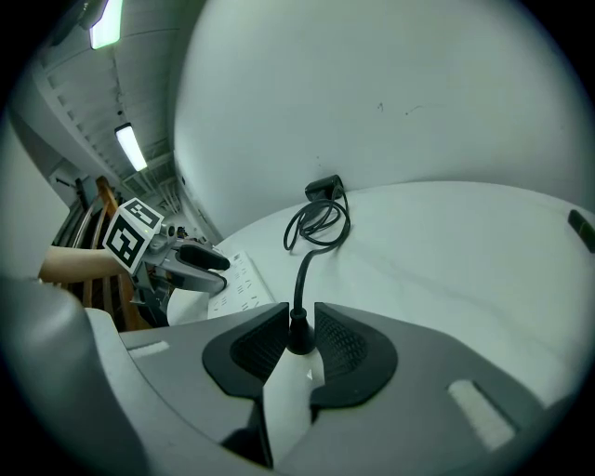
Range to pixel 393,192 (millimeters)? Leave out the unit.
303

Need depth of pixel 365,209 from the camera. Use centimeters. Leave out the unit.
29

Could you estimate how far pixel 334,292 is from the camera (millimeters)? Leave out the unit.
150

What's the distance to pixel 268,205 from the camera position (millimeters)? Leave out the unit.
810

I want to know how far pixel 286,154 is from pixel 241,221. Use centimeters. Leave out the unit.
89

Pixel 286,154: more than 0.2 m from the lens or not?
Yep

